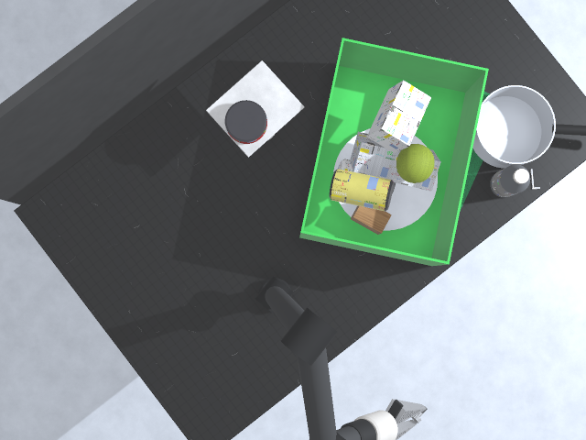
Which one is less deep in the scene, the can near 361,190 or the spot at pixel 441,281?
can near 361,190
How far is the block near 371,218 from me, looking through this camera, in meters? Leave out the unit.
1.97
how far apart the can near 361,190 and the block near 371,218
Measure in meters. Leave out the unit.
0.13
What's the depth to the spot at pixel 169,112, in meters? Leave out the unit.
2.06
The box near 399,116 is how far from the camera, in meters? Leave out the unit.
1.83
Guess how far the bottle near 510,181 is from the lens. Measure in meters. Leave out the unit.
1.92
From the viewpoint of this shot, is the spot at pixel 414,139 under 0.9 metres away? True or false?
False.
What's the 3D distance the box near 399,116 to the bottle near 510,181, in meters? Leave out the unit.
0.29
